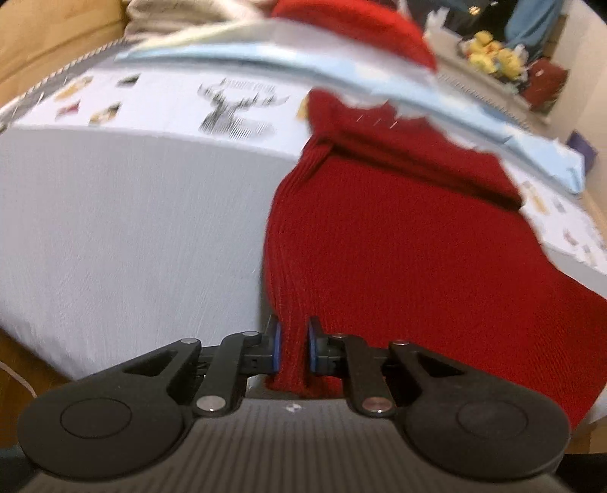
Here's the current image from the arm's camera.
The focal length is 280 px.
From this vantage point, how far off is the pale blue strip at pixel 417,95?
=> Close to 27.4 in.
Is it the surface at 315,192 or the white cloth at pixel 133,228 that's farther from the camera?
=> The farther one is the surface at 315,192.
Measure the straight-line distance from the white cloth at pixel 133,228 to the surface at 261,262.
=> Best guess: 5.7 in.
